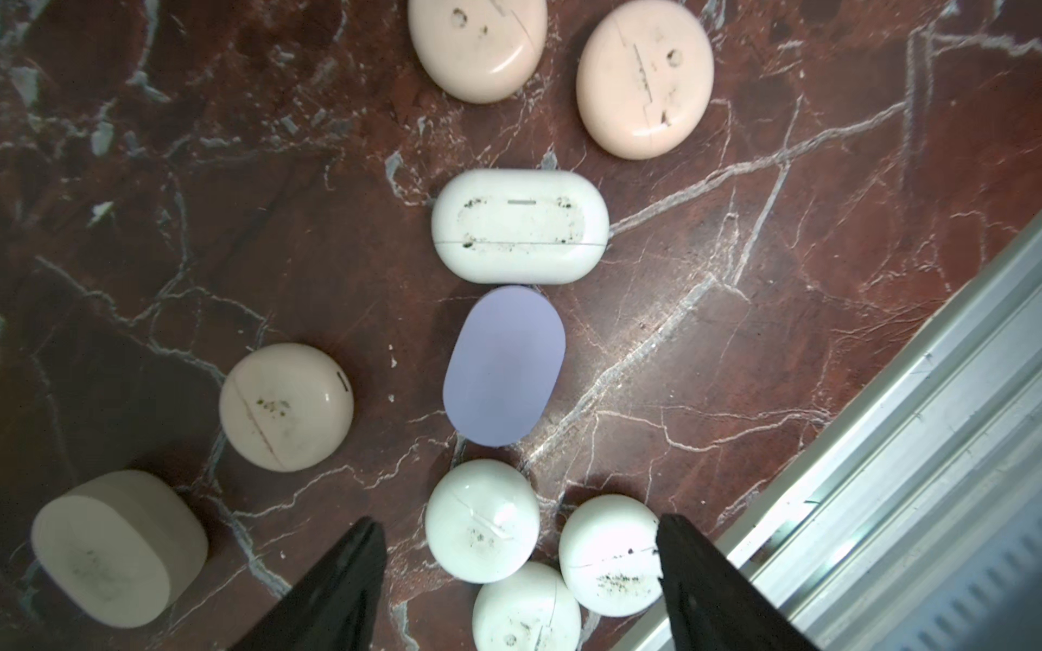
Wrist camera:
Estimate how far from the lens the white oblong case is. Use m. No need to be exact. Just the number.
0.13
What is the length of the white oblong case at its widest or tallest, whichever is longer in m? No need to be exact. Just the number.
0.07
